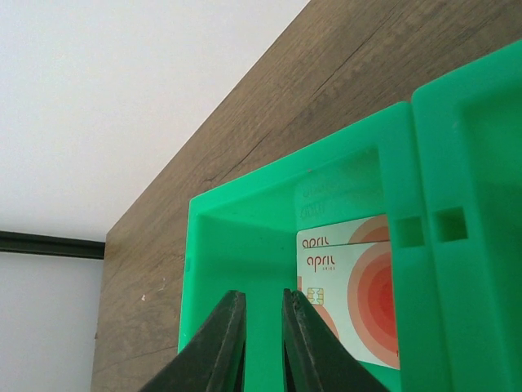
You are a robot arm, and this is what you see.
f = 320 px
The depth of the spot at pixel column 61, row 107 is 328mm.
The depth of the cards seen at column 359, row 286 is 156mm.
The depth of the spot at pixel column 375, row 51 is 193mm.
The depth of the spot at pixel column 158, row 233 is 410mm.
The depth of the spot at pixel column 305, row 245 is 188mm.
The depth of the spot at pixel column 340, row 242 is 170mm.
